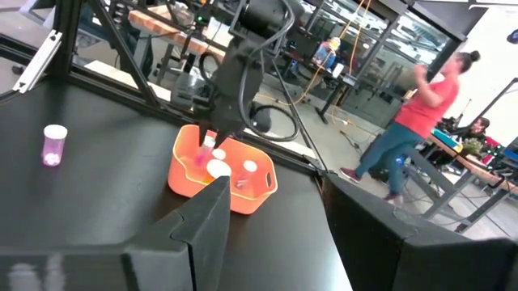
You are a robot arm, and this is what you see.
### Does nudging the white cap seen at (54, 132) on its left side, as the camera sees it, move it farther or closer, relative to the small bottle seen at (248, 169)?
closer

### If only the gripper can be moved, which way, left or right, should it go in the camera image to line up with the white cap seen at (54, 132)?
left

